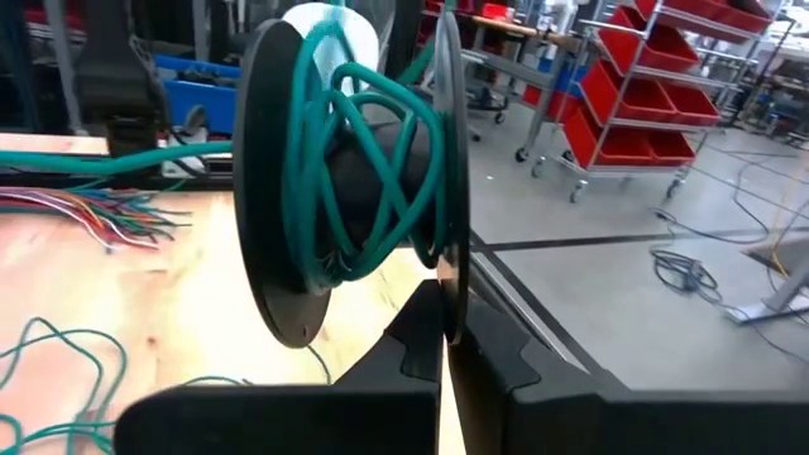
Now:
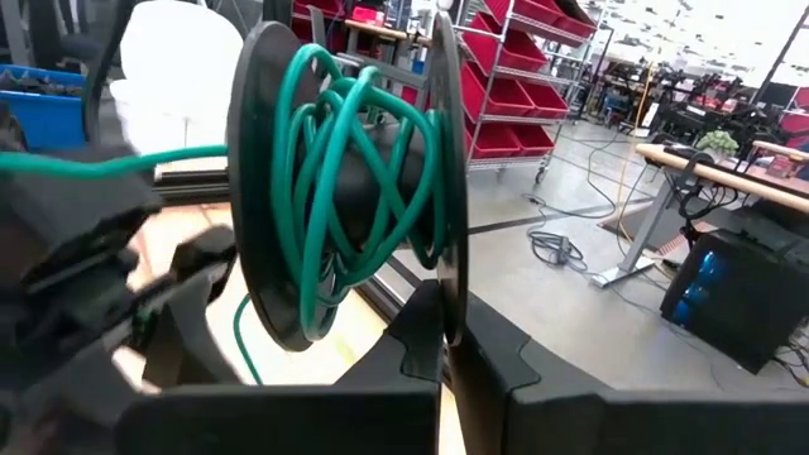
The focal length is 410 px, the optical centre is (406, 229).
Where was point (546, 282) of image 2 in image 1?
[668, 308]
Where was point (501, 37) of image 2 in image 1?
[644, 33]
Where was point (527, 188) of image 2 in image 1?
[655, 202]
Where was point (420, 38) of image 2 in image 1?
[550, 35]
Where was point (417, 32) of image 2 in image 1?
[549, 28]
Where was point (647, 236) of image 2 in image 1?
[808, 273]
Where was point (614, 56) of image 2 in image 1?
[792, 52]
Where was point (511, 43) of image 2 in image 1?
[656, 40]
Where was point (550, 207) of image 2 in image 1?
[681, 225]
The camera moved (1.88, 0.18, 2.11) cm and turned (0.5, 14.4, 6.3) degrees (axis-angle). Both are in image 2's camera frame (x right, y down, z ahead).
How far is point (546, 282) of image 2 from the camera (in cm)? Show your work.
In image 1: (668, 308)
Lens distortion: small
With the camera's turn undone = (668, 308) rotated by (-0.5, -14.4, -6.3) degrees = (547, 282)
Shift in x = 547 − 546 = 1 px, too small to triangulate
Estimated depth ≈ 218.3 cm
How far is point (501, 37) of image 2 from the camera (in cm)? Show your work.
In image 1: (644, 33)
Lens distortion: small
With the camera's turn undone = (644, 33) rotated by (-0.5, -14.4, -6.3) degrees = (501, 39)
Shift in y = 39 − 37 = 2 px, too small to triangulate
Estimated depth ≈ 268.2 cm
